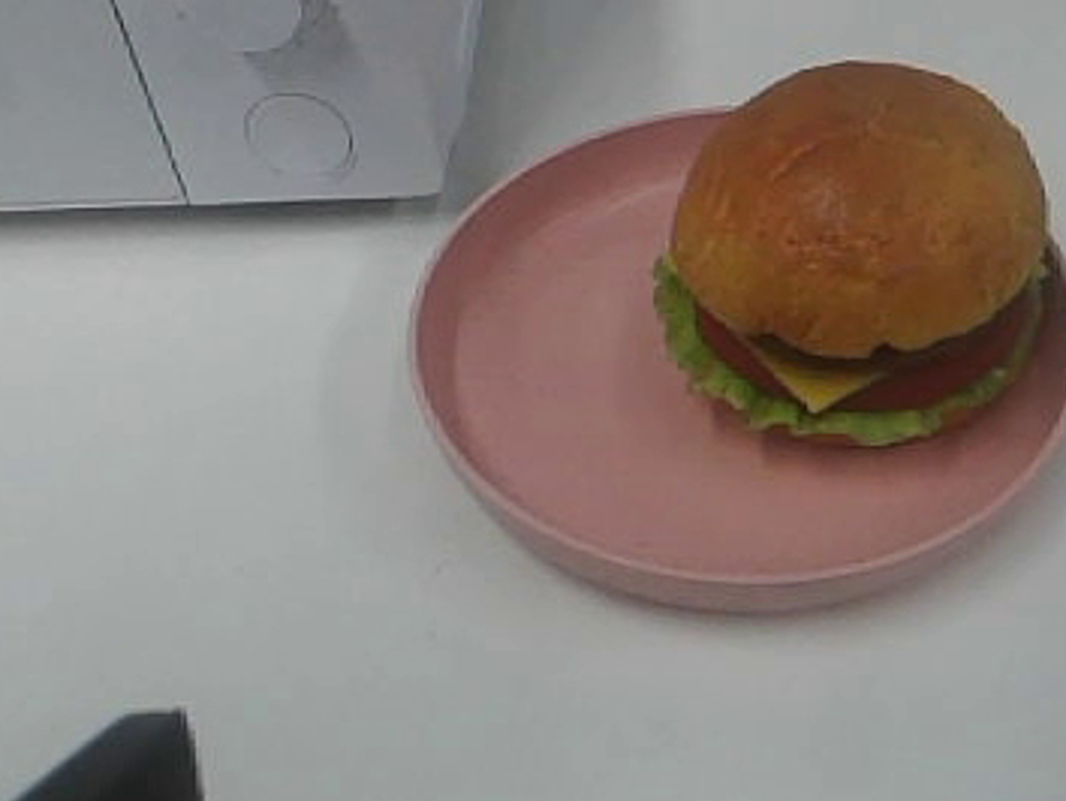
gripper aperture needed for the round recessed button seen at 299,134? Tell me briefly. I'd say 1.4 inches.
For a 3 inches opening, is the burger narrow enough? no
